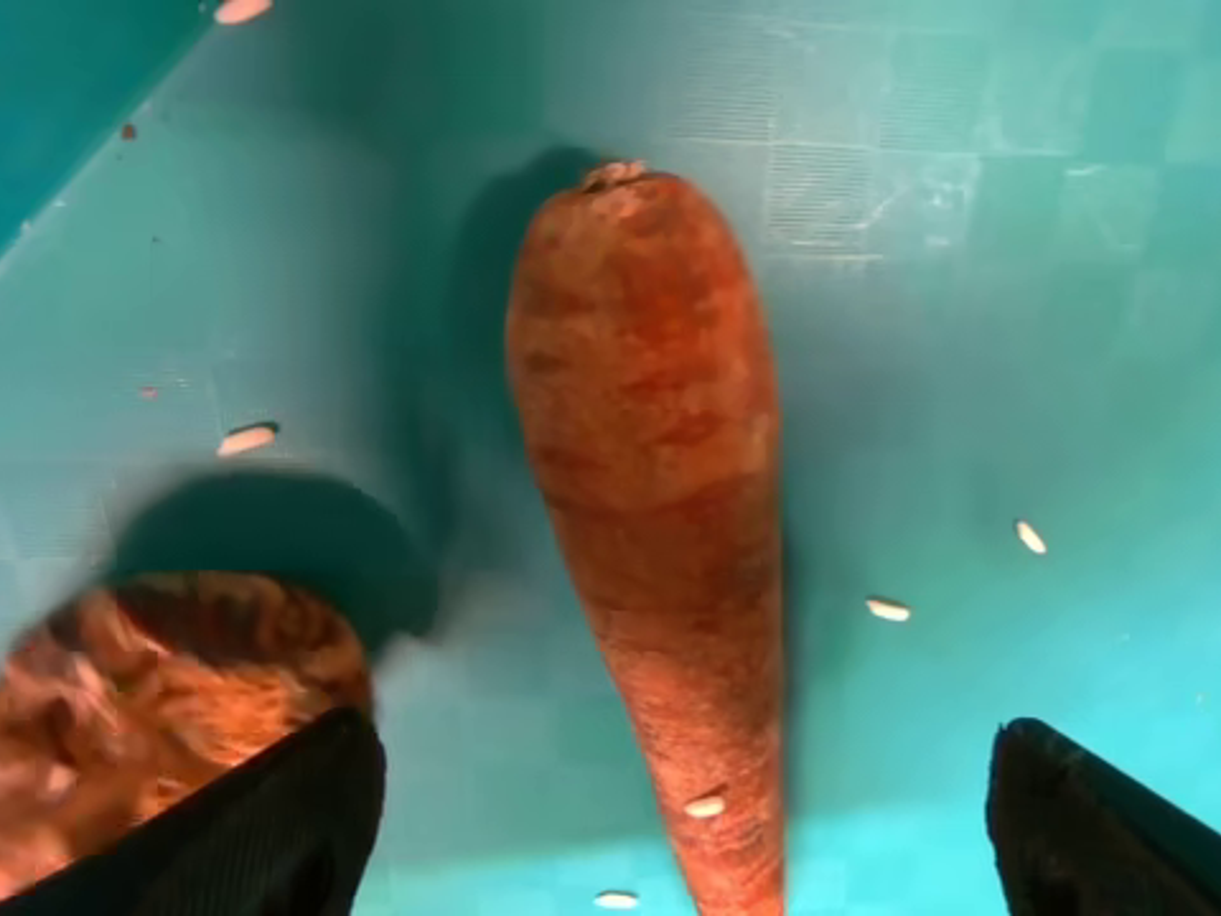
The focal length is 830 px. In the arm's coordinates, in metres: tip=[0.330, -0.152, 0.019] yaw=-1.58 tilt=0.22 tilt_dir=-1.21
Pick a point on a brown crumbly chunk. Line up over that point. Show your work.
Brown crumbly chunk: at (115, 700)
Going straight down, the gripper lands at: (673, 723)
Offset right in the picture ≈ -0.061 m
Offset up in the picture ≈ 0.008 m
Picture right, in the arm's axes = (cos(yaw), sin(yaw)) = (cos(-1.58), sin(-1.58)) = (-0.009, -1.000)
Picture up, in the arm's axes = (-sin(yaw), cos(yaw)) = (1.000, -0.009)
Move = offset right × picture right + offset up × picture up = -0.061 × (-0.009, -1.000) + 0.008 × (1.000, -0.009) = (0.009, 0.061) m
Goal = tip + move = (0.330, -0.152) + (0.009, 0.061) = (0.339, -0.091) m
Distance to move = √(0.009² + 0.061²) = 0.062 m
Already lined up (within 0.02 m)? 0.062 ≥ 0.02, so no
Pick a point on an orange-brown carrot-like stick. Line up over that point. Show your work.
Orange-brown carrot-like stick: at (665, 561)
Going straight down, the gripper lands at: (673, 723)
Offset right in the picture ≈ -0.002 m
Offset up in the picture ≈ 0.024 m
Picture right, in the arm's axes = (cos(yaw), sin(yaw)) = (cos(-1.58), sin(-1.58)) = (-0.009, -1.000)
Picture up, in the arm's axes = (-sin(yaw), cos(yaw)) = (1.000, -0.009)
Move = offset right × picture right + offset up × picture up = -0.002 × (-0.009, -1.000) + 0.024 × (1.000, -0.009) = (0.024, 0.002) m
Goal = tip + move = (0.330, -0.152) + (0.024, 0.002) = (0.354, -0.150) m
Distance to move = √(0.024² + 0.002²) = 0.024 m
Already lined up (within 0.02 m)? 0.024 ≥ 0.02, so no
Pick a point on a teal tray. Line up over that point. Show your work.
Teal tray: at (1145, 306)
Going straight down, the gripper lands at: (673, 723)
Offset right in the picture ≈ 0.068 m
Offset up in the picture ≈ 0.046 m
Picture right, in the arm's axes = (cos(yaw), sin(yaw)) = (cos(-1.58), sin(-1.58)) = (-0.009, -1.000)
Picture up, in the arm's axes = (-sin(yaw), cos(yaw)) = (1.000, -0.009)
Move = offset right × picture right + offset up × picture up = 0.068 × (-0.009, -1.000) + 0.046 × (1.000, -0.009) = (0.045, -0.068) m
Goal = tip + move = (0.330, -0.152) + (0.045, -0.068) = (0.375, -0.220) m
Distance to move = √(0.045² + (-0.068)²) = 0.082 m
Already lined up (within 0.02 m)? 0.082 ≥ 0.02, so no
